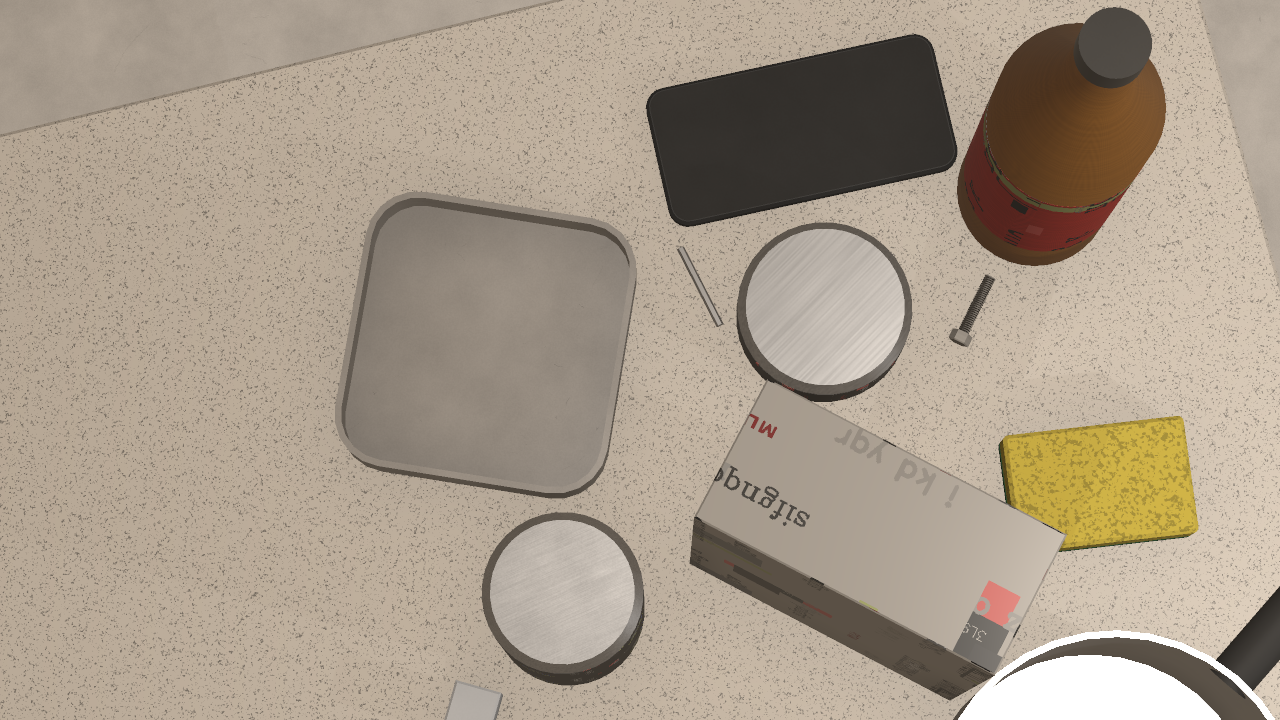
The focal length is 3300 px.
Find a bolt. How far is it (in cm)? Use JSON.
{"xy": [972, 313], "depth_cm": 162.7}
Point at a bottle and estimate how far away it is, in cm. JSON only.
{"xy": [1062, 138], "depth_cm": 142.6}
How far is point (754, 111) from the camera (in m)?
1.64
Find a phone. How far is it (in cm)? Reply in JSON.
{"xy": [801, 130], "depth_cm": 164.1}
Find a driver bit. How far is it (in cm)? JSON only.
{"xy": [700, 286], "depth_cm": 163.4}
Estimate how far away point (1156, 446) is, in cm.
159.9
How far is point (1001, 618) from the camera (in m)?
1.39
